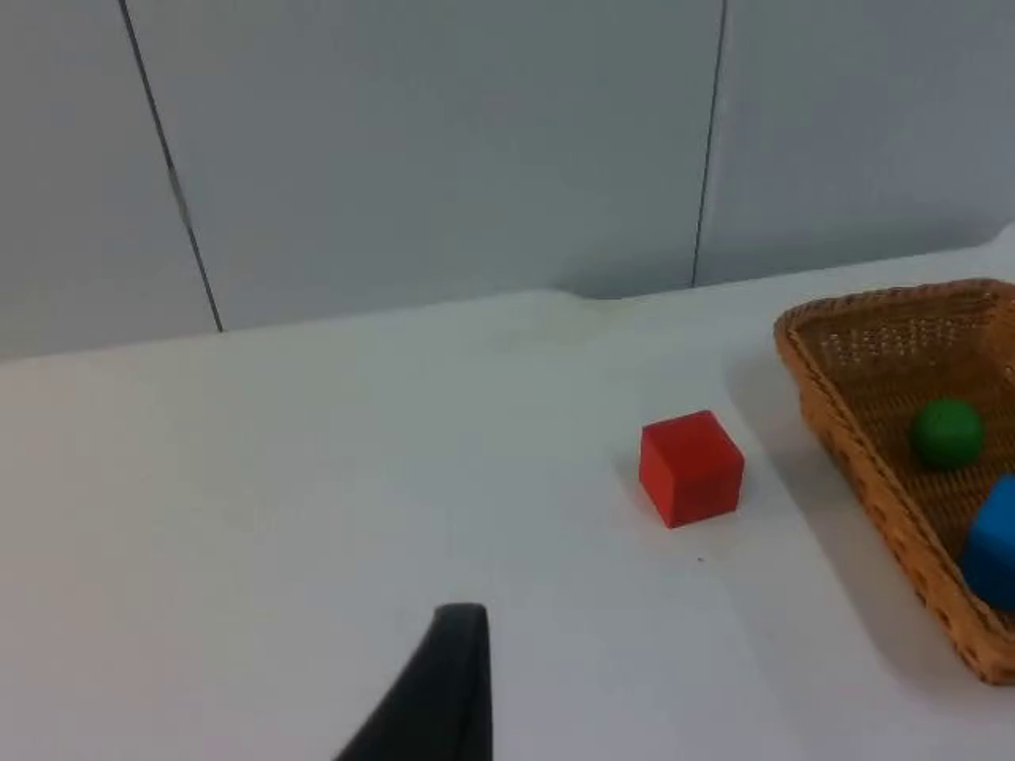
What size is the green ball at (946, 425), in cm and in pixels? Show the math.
Physical size ≈ 4.3 cm
Endpoints: (946, 398), (946, 468)
Size in the image = 468 - 398 = 70 px
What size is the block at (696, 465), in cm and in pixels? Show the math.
Physical size ≈ 6.7 cm
Endpoints: (642, 481), (741, 453)
Size in the image = √((741 - 642)² + (481 - 453)²) = 103 px
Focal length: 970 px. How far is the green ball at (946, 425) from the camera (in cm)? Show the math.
Distance = focal length × physical size / size in the image = 970 × 4.3 / 70 = 59.6 cm
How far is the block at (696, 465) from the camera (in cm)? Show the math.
Distance = focal length × physical size / size in the image = 970 × 6.7 / 103 = 63.1 cm
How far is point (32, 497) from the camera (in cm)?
64.7
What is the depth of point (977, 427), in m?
0.601
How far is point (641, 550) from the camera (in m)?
0.596
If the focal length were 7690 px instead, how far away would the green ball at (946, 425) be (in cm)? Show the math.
Distance = focal length × physical size / size in the image = 7690 × 4.3 / 70 = 472.4 cm
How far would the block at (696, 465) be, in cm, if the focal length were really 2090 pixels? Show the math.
Distance = focal length × physical size / size in the image = 2090 × 6.7 / 103 = 136.0 cm
